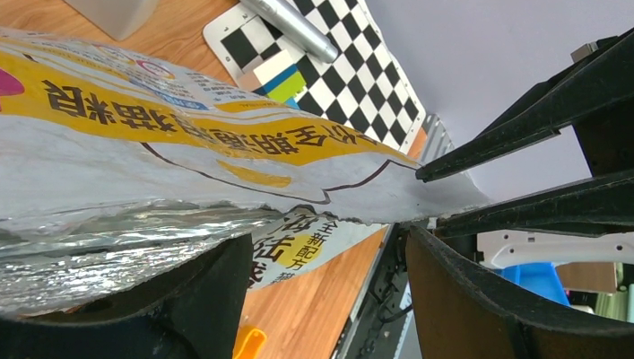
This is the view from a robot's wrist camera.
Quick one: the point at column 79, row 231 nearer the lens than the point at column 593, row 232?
Yes.
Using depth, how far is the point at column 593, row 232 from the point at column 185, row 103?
15.8 centimeters.
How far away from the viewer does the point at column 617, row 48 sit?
11.1 centimeters.
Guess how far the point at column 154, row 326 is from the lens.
6.7 centimeters.
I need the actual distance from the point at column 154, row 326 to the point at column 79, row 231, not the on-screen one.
2.1 centimeters.
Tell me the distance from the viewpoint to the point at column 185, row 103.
15.6 centimeters.
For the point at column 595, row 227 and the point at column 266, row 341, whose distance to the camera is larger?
The point at column 266, row 341.
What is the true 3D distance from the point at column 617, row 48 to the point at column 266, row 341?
40.2 centimeters.
